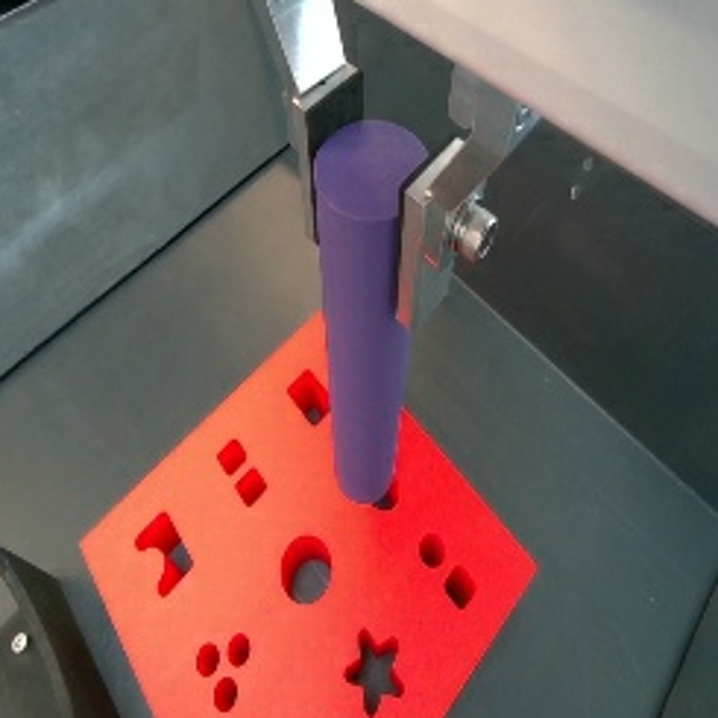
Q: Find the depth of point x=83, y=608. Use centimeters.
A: Approximately 35 cm.
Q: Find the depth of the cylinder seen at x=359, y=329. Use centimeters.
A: Approximately 14 cm.
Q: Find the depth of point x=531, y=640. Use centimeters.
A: Approximately 34 cm.
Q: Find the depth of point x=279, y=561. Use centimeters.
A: Approximately 32 cm.
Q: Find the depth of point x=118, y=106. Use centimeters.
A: Approximately 46 cm.
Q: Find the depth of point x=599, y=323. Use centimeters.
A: Approximately 38 cm.
